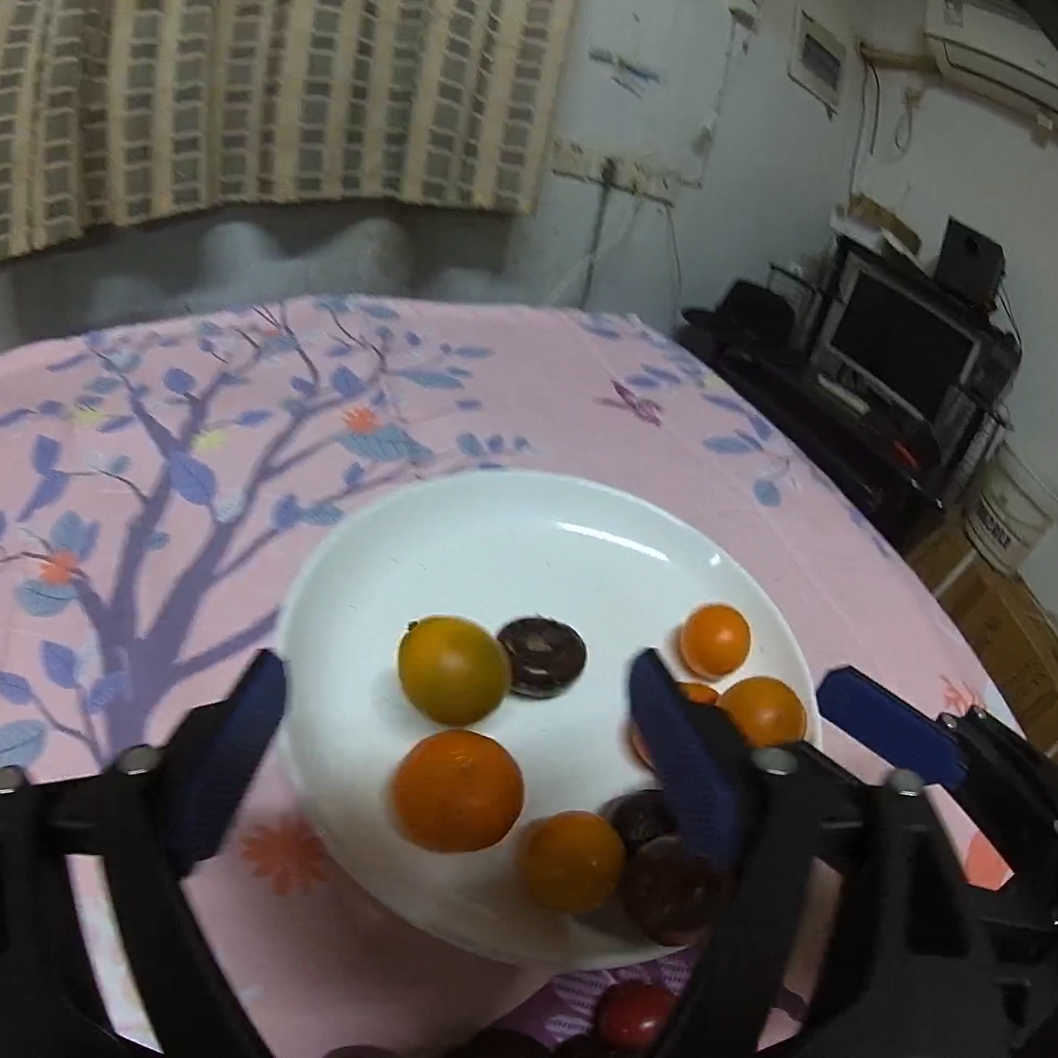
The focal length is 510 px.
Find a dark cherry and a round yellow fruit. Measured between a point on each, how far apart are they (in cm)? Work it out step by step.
Dark cherry: at (673, 894), depth ≈ 11.1 cm
Round yellow fruit: at (452, 661), depth ≈ 17.4 cm
Difference in the image plane ≈ 8.9 cm
Depth difference = 17.4 − 11.1 = 6.3 cm
Straight-line distance = √(difference in the image plane² + depth difference²) = √(8.9² + 6.3²) = 10.9 cm
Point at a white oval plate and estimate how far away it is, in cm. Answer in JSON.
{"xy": [488, 549], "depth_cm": 28.1}
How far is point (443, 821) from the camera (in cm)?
14.6
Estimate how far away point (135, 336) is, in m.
0.425
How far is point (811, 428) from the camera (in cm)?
86.7
